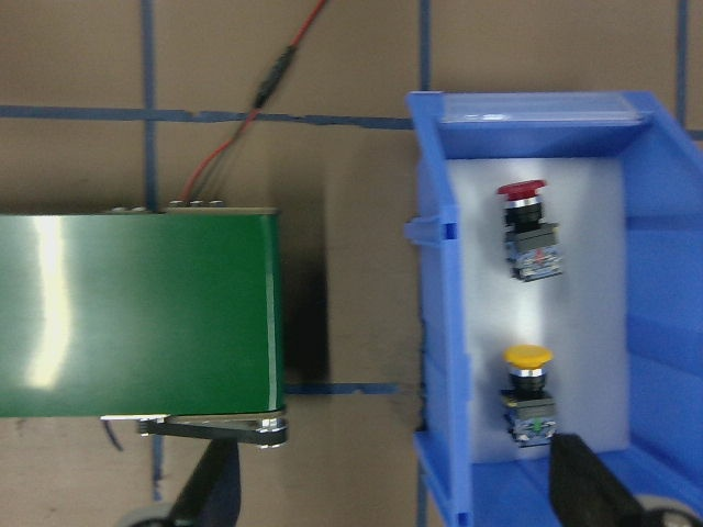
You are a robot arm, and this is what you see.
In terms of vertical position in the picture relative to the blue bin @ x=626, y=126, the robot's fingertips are further down.
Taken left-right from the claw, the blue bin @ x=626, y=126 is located 20.3cm right.
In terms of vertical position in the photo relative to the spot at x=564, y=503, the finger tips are further up.
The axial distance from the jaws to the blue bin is 26.1cm.
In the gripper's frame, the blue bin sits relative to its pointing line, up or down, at 13.8cm up.
